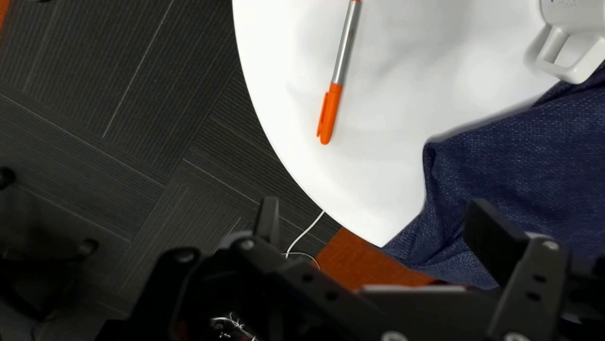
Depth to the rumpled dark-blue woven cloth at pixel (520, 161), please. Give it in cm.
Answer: 35 centimeters
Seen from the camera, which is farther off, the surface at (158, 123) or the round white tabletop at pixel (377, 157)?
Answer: the surface at (158, 123)
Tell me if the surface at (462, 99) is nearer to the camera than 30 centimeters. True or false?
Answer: false
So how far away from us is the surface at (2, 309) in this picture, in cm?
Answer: 149 centimeters
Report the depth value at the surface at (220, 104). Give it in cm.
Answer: 108 centimeters
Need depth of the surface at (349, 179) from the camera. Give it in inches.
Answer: 16 inches
